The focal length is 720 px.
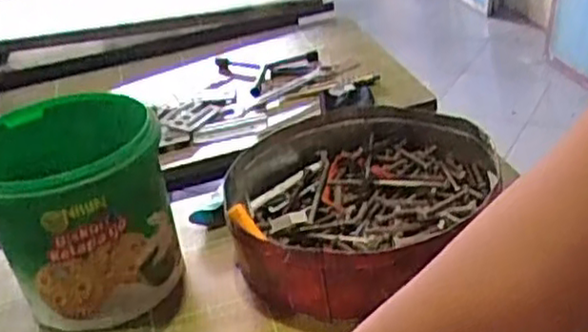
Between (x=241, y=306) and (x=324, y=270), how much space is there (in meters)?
0.11

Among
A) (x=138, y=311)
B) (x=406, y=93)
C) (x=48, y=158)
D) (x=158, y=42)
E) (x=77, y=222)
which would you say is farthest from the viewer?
(x=158, y=42)

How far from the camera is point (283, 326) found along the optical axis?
61.5cm

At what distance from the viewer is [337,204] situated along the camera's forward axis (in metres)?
0.71

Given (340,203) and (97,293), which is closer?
(97,293)

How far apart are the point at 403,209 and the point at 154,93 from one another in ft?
1.86

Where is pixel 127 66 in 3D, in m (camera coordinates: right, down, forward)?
(-0.288, -0.172, 1.287)

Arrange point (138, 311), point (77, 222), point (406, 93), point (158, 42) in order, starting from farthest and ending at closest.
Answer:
point (158, 42) → point (406, 93) → point (138, 311) → point (77, 222)

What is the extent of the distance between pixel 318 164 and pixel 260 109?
22.0cm

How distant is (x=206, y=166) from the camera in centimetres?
92.4

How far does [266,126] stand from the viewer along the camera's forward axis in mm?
958

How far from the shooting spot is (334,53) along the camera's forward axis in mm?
1103

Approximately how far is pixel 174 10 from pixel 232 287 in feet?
3.66

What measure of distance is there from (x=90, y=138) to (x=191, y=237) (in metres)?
0.14

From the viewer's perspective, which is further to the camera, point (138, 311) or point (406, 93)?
point (406, 93)

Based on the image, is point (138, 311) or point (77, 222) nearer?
point (77, 222)

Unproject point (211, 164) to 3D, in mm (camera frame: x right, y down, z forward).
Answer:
(-104, -1, 924)

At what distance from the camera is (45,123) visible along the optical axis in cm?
68.6

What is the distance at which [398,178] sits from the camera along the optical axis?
73.2cm

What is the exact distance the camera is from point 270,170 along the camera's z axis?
0.78 meters

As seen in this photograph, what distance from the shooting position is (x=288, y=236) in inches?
26.70

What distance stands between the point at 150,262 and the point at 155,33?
0.62m

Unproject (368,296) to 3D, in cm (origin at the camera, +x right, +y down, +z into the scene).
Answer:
(6.0, 10.6, 57.9)
